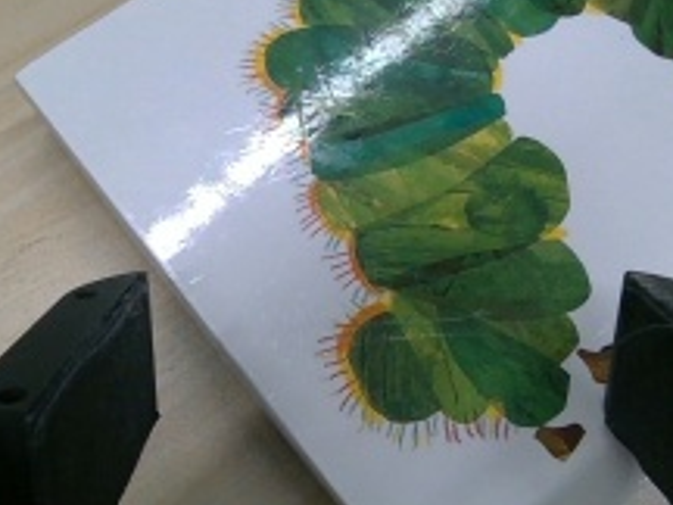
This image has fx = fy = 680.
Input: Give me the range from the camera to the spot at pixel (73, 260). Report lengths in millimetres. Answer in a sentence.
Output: The spot at pixel (73, 260) lies at roughly 136 mm from the camera.
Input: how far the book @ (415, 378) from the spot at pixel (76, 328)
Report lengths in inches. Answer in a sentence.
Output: The actual distance between the book @ (415, 378) and the spot at pixel (76, 328) is close to 1.8 in.
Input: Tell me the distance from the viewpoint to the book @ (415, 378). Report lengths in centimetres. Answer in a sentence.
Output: The camera sees the book @ (415, 378) at a depth of 9.6 cm.
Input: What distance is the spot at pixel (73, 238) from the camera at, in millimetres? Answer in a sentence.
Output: From the lens, the spot at pixel (73, 238) is about 138 mm away.
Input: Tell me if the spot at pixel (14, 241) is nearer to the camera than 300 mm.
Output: yes
